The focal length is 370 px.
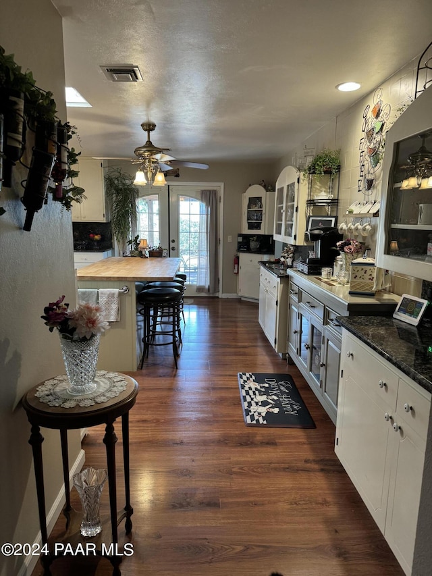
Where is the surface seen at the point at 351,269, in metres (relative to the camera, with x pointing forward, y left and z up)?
(2.54, -0.93, 0.12)

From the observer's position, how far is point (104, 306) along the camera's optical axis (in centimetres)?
350

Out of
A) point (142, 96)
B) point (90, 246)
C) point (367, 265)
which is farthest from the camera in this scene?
point (90, 246)

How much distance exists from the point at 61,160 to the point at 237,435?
80.8 inches

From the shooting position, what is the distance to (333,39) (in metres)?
2.13

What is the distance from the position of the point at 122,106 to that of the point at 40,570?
3415mm

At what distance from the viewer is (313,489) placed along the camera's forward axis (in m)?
2.08

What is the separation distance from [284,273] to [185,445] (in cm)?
212

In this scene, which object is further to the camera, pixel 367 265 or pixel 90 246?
pixel 90 246

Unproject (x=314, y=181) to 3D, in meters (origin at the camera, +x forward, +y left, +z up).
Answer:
(3.78, -1.00, 1.08)

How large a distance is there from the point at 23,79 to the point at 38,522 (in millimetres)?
1769

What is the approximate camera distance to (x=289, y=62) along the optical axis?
7.98 feet

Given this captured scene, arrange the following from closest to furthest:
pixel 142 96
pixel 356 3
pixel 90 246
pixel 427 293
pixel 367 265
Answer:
1. pixel 356 3
2. pixel 427 293
3. pixel 367 265
4. pixel 142 96
5. pixel 90 246

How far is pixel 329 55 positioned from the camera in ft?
7.61

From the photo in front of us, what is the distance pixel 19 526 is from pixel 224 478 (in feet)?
3.60

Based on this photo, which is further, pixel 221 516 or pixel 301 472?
pixel 301 472

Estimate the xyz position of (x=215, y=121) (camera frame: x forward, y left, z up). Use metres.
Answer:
(3.93, 0.00, 1.76)

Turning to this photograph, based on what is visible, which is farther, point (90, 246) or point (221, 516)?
point (90, 246)

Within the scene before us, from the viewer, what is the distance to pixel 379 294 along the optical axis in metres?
2.57

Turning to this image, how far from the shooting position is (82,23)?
2.00 meters

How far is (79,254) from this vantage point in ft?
20.4

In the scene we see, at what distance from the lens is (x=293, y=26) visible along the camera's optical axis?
2.00 meters

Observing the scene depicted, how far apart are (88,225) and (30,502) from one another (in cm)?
555
